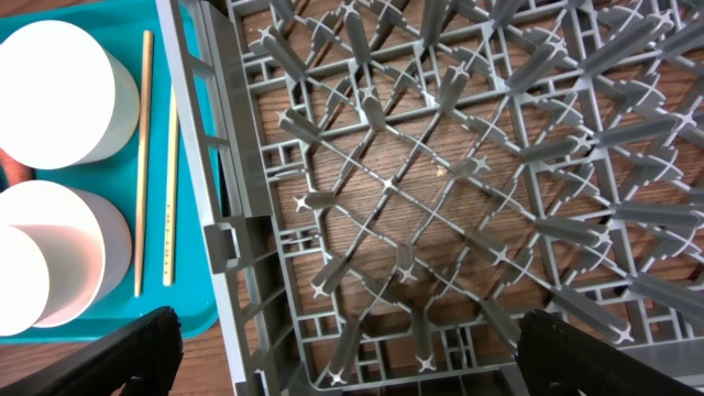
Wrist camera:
Question: the depth at the spot at pixel [273, 232]? A rough figure will do. Don't use digits.
Answer: thirty centimetres

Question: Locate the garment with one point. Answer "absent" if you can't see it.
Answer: absent

Question: Work out how far the spot at pixel [187, 180] is from the camera's viewpoint. A rough figure will do. Don't use digits.
Answer: thirty-two centimetres

Question: What distance is there between the spot at pixel [548, 376] and the grey dish rack near [441, 188]? A rough figure will do. Don't use digits. Answer "absent" if you can't see it.
Answer: twenty-one centimetres

